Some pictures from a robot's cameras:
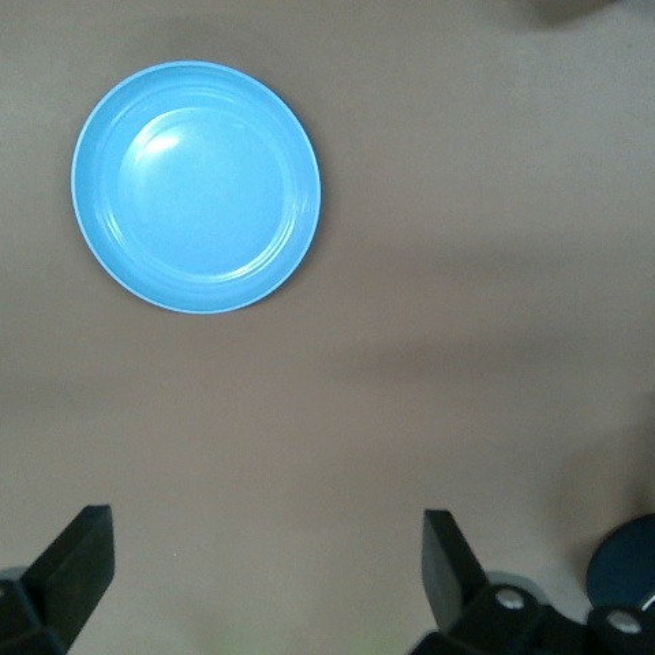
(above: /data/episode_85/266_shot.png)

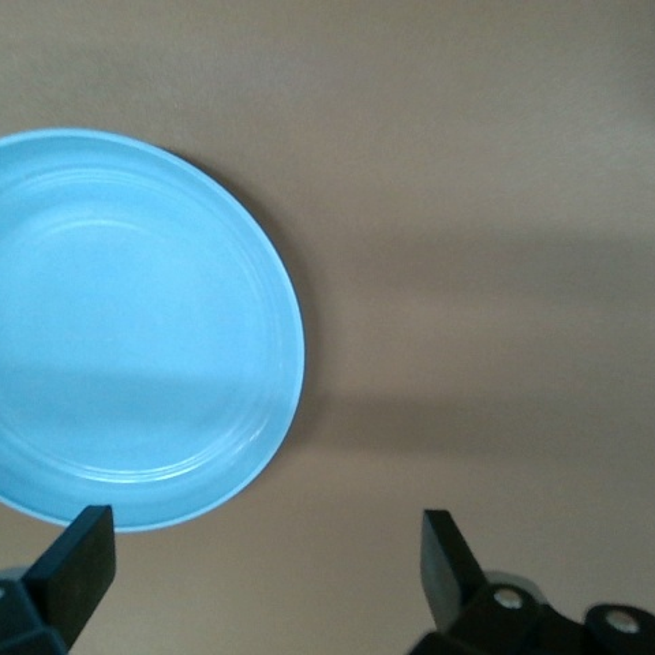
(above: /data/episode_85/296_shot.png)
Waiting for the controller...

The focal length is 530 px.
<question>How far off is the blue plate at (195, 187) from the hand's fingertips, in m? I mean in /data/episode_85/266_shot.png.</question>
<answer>0.345</answer>
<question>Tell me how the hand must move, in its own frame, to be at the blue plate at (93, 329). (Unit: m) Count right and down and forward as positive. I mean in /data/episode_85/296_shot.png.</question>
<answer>[-0.096, -0.048, 0.107]</answer>
